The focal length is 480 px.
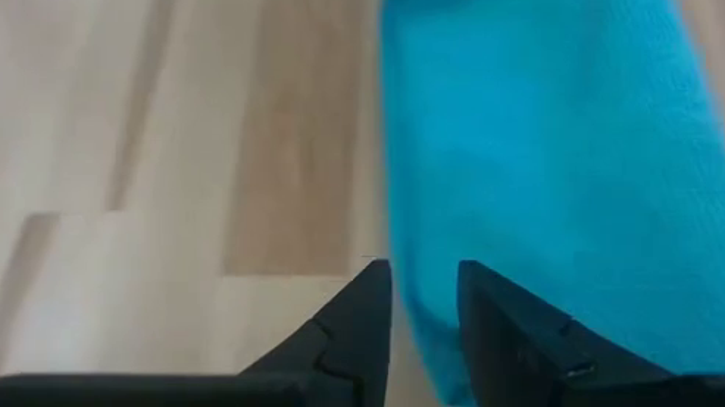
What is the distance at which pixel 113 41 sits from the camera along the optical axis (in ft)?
0.725

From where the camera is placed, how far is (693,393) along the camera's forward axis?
0.037m

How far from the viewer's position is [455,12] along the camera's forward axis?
173mm

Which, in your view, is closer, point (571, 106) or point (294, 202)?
point (571, 106)

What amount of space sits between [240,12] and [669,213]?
0.610ft

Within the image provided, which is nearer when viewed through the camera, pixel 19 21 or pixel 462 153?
pixel 462 153

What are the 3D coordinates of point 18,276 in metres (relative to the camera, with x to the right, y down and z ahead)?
(-0.129, 0.028, 0.182)

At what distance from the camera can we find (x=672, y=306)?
12.4cm

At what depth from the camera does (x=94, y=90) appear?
211mm

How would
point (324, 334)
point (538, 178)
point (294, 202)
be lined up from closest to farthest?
point (324, 334), point (538, 178), point (294, 202)

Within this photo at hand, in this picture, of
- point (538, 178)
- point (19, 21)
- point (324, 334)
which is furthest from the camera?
point (19, 21)

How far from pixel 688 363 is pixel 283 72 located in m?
0.168

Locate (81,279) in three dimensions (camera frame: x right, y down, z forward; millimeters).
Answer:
(-102, 28, 176)

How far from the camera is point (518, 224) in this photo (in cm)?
14.1

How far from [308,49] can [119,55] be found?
8.9cm

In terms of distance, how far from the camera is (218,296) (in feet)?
0.536

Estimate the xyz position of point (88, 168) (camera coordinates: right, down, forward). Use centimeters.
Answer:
(-11.1, -1.4, 19.5)

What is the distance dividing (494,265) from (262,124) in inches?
4.09

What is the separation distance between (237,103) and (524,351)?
0.519ft

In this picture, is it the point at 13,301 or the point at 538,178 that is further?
the point at 13,301

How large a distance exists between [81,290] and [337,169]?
0.102 m

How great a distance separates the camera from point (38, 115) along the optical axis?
0.212 meters

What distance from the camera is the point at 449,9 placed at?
0.174 meters
